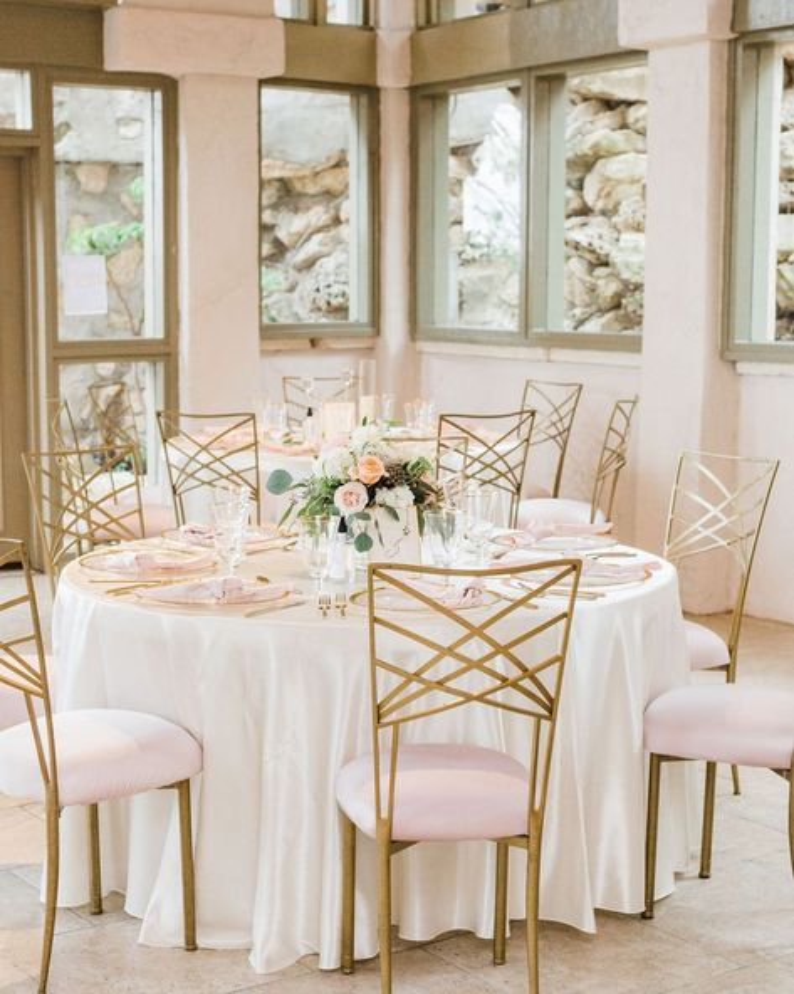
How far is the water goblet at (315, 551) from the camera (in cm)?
428.1
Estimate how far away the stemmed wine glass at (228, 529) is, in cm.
428.9
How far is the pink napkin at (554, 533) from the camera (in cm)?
487.1
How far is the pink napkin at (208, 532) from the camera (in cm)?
486.3
